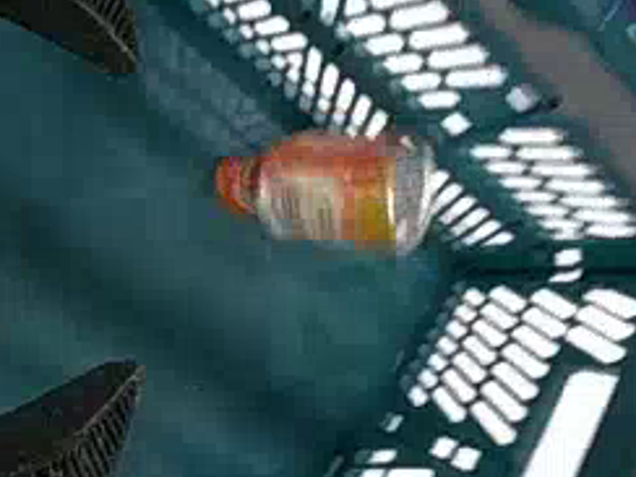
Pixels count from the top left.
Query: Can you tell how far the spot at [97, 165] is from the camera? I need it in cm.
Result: 35.9 centimetres
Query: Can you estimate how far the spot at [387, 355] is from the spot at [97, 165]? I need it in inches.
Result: 9.5 inches
